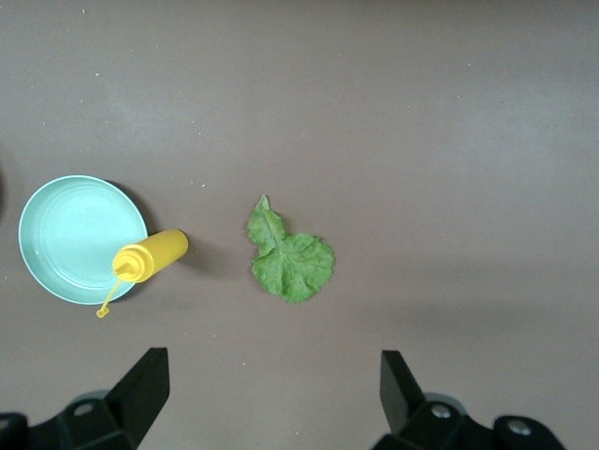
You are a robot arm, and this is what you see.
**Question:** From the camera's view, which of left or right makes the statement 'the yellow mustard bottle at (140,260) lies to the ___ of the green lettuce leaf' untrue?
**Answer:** right

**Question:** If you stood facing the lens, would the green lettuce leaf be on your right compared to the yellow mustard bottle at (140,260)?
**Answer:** no

